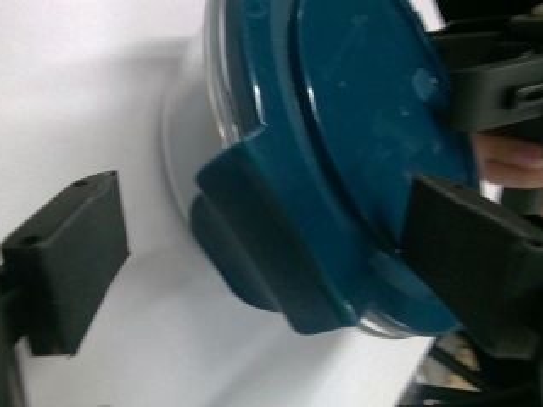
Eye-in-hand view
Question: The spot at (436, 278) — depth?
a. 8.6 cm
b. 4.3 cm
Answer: a. 8.6 cm

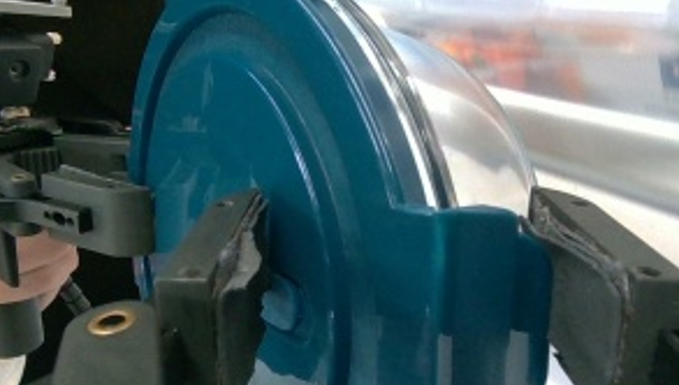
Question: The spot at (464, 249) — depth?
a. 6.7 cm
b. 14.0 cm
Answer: a. 6.7 cm

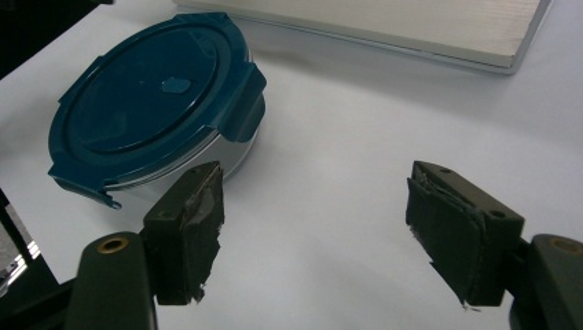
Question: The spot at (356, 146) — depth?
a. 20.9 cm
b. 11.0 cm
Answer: a. 20.9 cm

